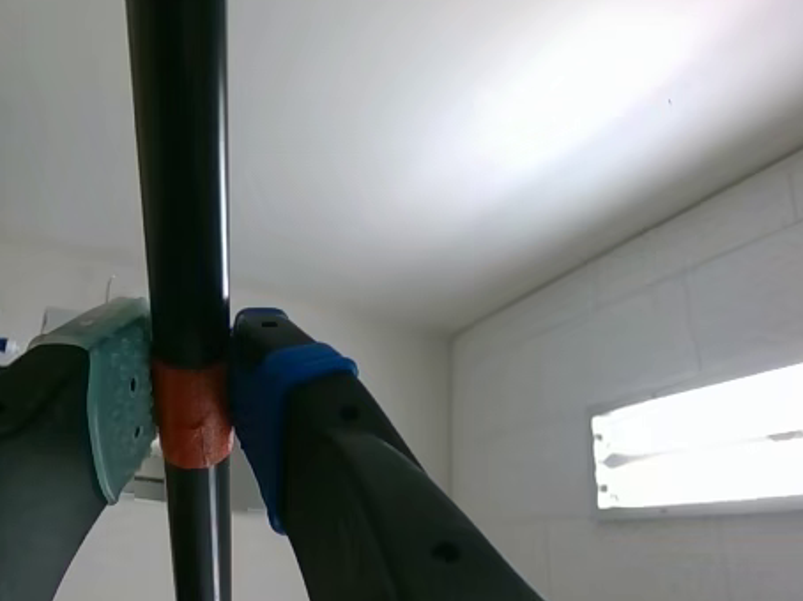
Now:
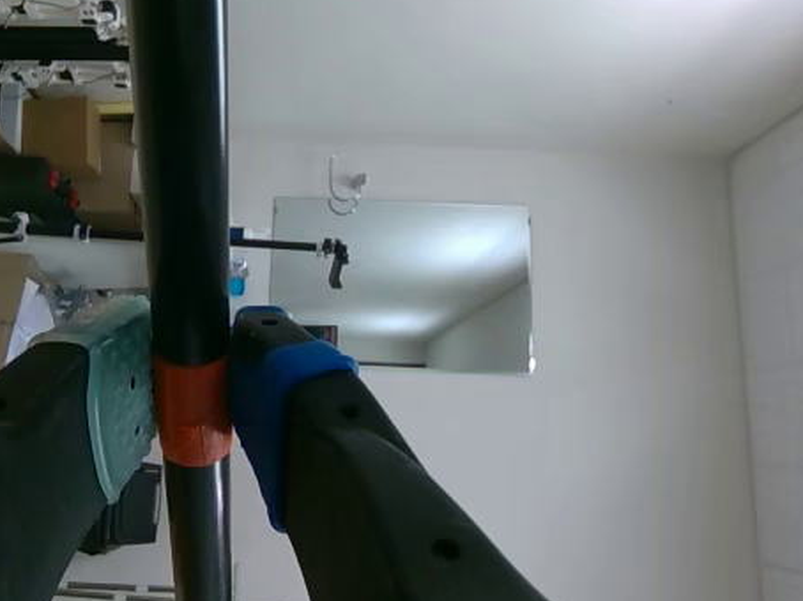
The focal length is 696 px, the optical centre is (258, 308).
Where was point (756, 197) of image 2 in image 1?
[470, 373]
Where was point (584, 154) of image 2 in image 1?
[340, 314]
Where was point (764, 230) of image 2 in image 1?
[475, 403]
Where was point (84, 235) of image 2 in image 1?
out of view
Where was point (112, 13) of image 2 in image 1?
out of view
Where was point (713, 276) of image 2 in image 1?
[435, 437]
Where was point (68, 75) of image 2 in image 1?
out of view
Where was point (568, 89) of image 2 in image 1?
[332, 259]
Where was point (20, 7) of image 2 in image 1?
out of view
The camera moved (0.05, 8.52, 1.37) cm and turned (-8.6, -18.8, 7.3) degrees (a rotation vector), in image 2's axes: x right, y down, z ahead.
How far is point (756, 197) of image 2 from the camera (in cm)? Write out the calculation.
Match in image 1: (470, 373)
Lens distortion: too large to triangulate
Estimated depth ≈ 226.2 cm
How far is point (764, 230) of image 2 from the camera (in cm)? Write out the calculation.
Match in image 1: (475, 403)
Lens distortion: too large to triangulate
Estimated depth ≈ 220.8 cm
